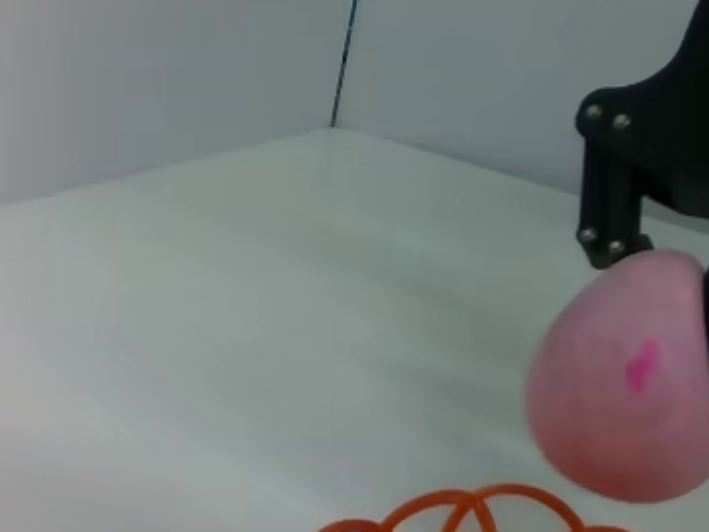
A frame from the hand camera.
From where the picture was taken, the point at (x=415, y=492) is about 16.7 inches away.
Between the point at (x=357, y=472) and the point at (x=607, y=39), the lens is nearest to the point at (x=357, y=472).
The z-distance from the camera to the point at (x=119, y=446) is 16.5 inches.
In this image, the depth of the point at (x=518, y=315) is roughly 23.8 inches.
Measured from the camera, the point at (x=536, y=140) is 33.2 inches away.
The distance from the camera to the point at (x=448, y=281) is 25.0 inches.
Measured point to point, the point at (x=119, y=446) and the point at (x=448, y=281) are 10.1 inches apart.
